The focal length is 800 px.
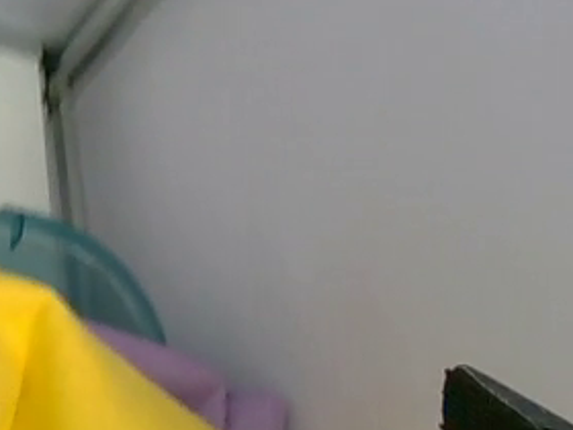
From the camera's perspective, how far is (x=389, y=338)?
372 millimetres

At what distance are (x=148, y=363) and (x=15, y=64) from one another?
0.284m

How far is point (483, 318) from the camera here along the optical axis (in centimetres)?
33.8

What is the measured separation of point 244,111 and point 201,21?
8.2cm

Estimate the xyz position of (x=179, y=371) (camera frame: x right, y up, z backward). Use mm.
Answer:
(-52, -76, -383)

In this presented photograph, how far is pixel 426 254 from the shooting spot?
36.5 cm

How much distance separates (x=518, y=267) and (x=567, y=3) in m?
0.107

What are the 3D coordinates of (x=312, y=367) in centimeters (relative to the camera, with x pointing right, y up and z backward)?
(1.3, -7.7, -40.2)

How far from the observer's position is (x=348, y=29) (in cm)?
42.2

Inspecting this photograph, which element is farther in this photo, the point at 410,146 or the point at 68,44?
the point at 68,44

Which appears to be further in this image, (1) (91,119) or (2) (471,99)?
(1) (91,119)

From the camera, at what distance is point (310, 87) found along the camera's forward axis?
1.429ft

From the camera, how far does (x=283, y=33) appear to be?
457mm

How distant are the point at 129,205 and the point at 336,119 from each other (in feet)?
0.622

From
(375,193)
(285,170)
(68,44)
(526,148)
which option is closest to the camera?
(526,148)

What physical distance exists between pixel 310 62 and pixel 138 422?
0.716 feet

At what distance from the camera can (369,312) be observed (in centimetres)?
38.2

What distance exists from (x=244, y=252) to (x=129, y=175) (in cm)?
13.9

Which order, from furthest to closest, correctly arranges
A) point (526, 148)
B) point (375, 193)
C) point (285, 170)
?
point (285, 170) > point (375, 193) > point (526, 148)

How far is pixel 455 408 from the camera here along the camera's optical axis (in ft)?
0.480

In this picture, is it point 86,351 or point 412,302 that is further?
point 412,302

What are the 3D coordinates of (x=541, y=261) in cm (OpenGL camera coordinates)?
(10.0, -1.9, -32.5)

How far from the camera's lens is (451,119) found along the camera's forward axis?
36.7 cm
